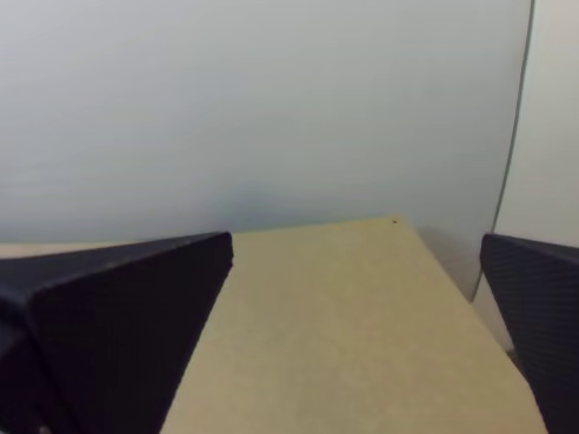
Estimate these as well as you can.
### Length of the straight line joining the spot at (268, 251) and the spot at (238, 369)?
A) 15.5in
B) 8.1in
B) 8.1in

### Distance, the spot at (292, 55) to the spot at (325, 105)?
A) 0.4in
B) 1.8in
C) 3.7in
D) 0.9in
C) 3.7in

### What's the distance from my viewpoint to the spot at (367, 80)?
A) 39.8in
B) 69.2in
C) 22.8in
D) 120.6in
C) 22.8in

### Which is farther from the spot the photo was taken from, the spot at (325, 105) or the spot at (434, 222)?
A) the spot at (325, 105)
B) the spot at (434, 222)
B) the spot at (434, 222)

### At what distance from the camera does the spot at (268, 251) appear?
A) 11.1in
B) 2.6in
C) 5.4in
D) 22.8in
D) 22.8in

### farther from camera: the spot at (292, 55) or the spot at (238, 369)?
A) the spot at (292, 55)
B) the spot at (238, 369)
A) the spot at (292, 55)

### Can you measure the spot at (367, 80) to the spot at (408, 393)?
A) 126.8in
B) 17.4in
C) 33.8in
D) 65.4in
B) 17.4in

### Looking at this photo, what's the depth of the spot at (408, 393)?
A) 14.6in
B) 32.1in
A) 14.6in

